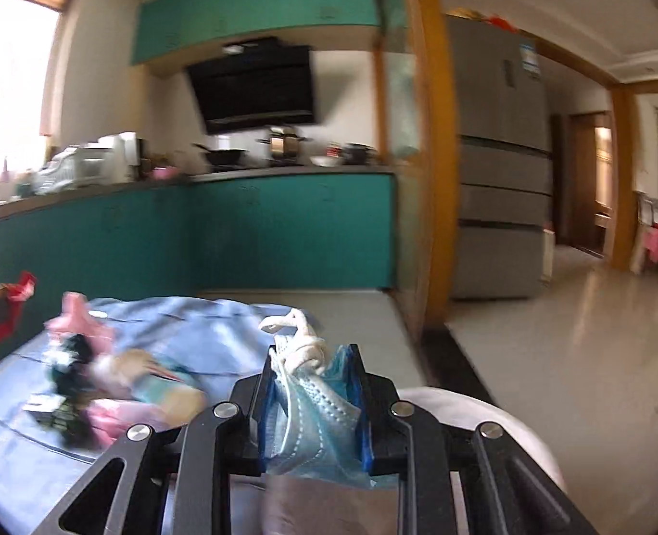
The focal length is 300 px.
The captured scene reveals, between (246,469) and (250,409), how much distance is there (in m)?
0.020

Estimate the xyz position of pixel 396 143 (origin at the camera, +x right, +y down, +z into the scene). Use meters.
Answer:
(0.400, -0.729, 1.600)

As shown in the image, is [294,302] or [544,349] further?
[294,302]

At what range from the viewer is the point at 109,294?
969 millimetres

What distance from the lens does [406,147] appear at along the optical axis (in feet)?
4.568

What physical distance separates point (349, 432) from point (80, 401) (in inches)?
12.84

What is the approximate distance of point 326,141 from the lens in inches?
80.41

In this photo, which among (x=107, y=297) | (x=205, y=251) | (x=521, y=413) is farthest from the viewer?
(x=205, y=251)

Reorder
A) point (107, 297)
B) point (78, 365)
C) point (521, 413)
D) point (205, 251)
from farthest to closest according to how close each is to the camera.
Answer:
point (205, 251) > point (107, 297) > point (521, 413) > point (78, 365)

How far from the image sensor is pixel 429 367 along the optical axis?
1.091 meters

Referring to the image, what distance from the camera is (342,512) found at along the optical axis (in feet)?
0.668

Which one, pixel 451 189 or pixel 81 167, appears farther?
pixel 451 189

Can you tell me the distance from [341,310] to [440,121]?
3.609ft

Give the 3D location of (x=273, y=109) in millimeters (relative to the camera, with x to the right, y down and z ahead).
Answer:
(-385, -1138, 1885)

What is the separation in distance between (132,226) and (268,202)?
798 mm

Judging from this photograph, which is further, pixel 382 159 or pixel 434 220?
pixel 382 159

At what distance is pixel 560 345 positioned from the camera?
116.9cm

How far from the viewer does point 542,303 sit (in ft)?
5.371

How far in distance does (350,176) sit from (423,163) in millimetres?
591

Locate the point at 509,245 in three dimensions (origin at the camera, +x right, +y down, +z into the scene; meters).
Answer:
(1.105, -0.143, 1.568)

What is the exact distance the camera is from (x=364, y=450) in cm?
7.0

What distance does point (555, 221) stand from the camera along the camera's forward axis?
3.353m

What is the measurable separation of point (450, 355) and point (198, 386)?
1111 millimetres
